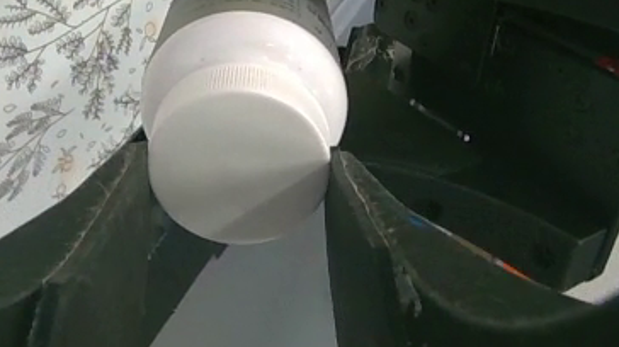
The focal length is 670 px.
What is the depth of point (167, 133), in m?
0.14
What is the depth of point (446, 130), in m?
0.21
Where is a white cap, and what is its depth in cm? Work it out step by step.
Location: (237, 131)
Edges: (148, 153), (329, 153)
Size in pixels = 329 - 148 = 181 px
True size ~ 3.7 cm
Distance = focal length * true size / size in pixels = 670 * 3.7 / 181 = 13.7 cm
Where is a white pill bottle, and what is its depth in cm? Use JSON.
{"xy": [245, 84], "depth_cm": 13.5}
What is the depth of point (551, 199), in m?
0.18
